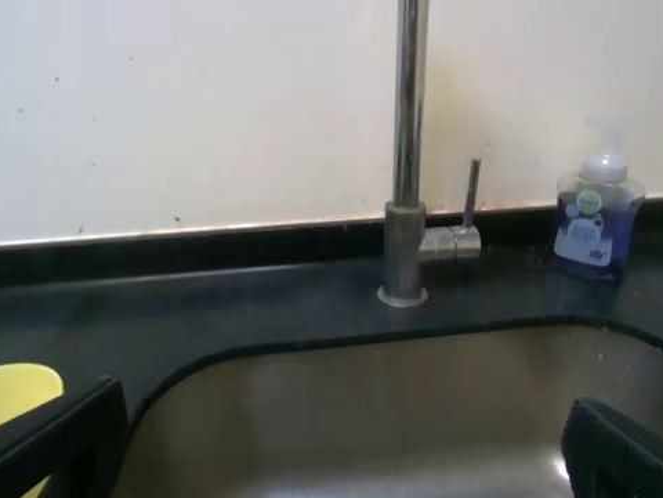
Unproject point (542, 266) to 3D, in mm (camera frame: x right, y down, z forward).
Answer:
(190, 16, 399)

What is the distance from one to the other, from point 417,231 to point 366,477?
182mm

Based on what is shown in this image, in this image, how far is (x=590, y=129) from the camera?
0.44 metres

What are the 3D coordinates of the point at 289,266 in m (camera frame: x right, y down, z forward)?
(-0.040, 0.017, 0.434)

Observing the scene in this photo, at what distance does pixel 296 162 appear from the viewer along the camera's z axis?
451 mm

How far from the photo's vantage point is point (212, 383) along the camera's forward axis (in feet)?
1.02

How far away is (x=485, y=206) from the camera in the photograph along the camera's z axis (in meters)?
0.45

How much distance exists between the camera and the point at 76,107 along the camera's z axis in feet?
1.40

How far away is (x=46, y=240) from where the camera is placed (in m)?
0.46

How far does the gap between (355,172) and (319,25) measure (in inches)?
5.39

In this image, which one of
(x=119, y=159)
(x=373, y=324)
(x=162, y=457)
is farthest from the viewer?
(x=119, y=159)

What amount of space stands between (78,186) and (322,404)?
1.085ft

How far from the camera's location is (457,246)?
1.230 ft

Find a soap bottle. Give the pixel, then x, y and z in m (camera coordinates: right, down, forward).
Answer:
[594, 220], at (0.224, -0.024, 0.374)

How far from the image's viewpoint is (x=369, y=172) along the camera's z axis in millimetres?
456

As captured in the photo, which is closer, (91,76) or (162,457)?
(162,457)

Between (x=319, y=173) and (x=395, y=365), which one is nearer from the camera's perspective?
(x=395, y=365)

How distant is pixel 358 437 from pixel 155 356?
0.535 feet
